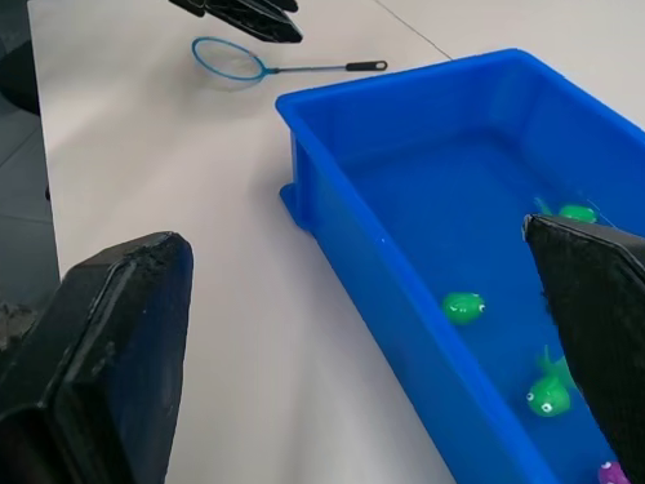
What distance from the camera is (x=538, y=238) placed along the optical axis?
0.318ft

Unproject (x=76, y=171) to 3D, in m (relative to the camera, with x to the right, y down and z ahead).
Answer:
(-0.192, -0.056, 0.386)

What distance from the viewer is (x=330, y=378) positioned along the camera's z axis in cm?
27.4

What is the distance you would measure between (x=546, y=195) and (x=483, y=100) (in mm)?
83

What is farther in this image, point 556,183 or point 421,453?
point 556,183

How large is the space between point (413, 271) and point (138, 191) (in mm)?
236

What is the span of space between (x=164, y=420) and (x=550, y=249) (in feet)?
0.233

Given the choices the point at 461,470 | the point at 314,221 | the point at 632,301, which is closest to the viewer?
the point at 632,301

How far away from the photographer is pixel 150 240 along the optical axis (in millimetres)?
85

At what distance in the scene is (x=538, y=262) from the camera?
9.7 cm

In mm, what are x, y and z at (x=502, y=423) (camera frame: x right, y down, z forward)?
(63, 63, 179)

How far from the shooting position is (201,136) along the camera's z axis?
41.3 cm

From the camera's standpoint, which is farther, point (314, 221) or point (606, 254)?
point (314, 221)

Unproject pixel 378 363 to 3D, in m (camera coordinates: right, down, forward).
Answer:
(0.031, 0.066, 0.281)

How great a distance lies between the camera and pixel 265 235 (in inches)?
13.46

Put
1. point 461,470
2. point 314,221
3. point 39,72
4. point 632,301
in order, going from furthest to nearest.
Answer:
point 39,72
point 314,221
point 461,470
point 632,301

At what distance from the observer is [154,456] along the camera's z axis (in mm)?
69

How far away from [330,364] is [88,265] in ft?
0.724

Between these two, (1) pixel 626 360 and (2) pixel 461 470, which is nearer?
(1) pixel 626 360

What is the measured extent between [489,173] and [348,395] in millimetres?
200

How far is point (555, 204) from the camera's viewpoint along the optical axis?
351 mm

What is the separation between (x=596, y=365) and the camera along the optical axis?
78mm
